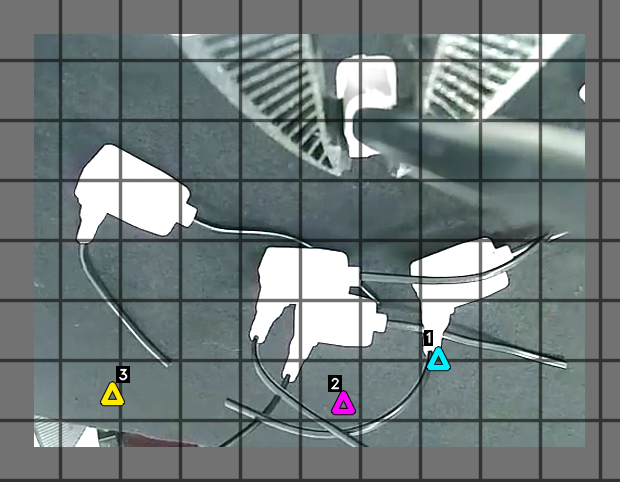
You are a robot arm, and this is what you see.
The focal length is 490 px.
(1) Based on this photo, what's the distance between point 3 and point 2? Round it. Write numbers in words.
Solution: Seventeen centimetres.
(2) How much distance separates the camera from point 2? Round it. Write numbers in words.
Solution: Thirty-six centimetres.
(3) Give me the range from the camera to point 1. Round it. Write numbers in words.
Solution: Thirty-three centimetres.
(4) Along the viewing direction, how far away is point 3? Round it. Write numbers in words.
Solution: Thirty-seven centimetres.
